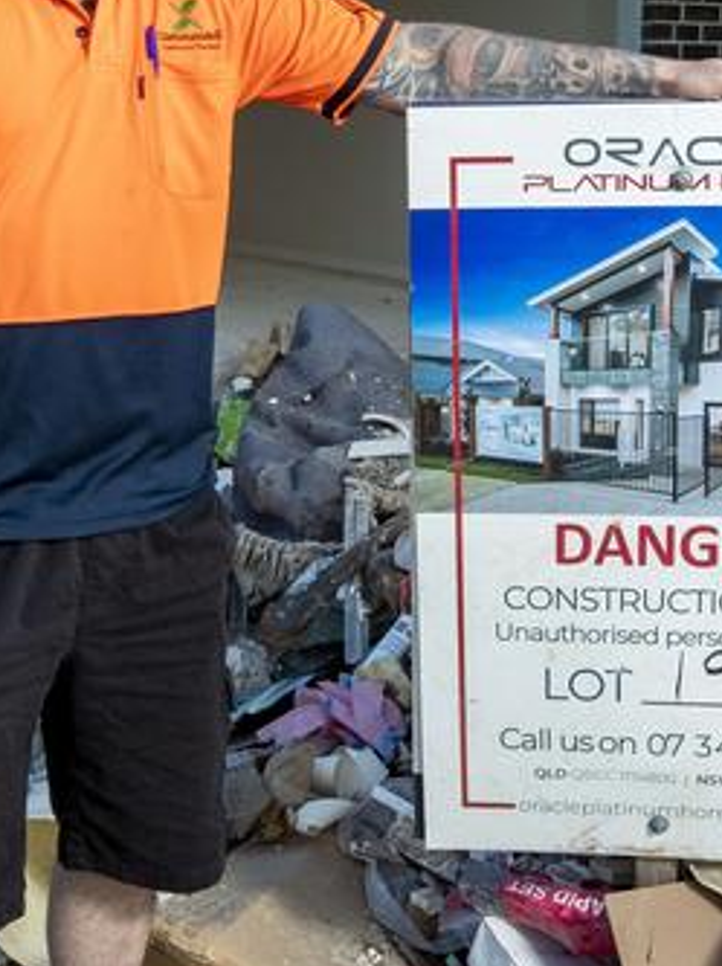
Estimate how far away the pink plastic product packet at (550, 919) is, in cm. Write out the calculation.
Edge pixels: (497, 900), (610, 928)
Physical size ≈ 19.1 cm
Size in the image = √((610 − 497)² + (928 − 900)²) = 116 px
Focal length ≈ 1490 px
Distance from the camera = focal length × physical size ÷ size in the image = 1490 × 19.1 ÷ 116 = 245.3 cm
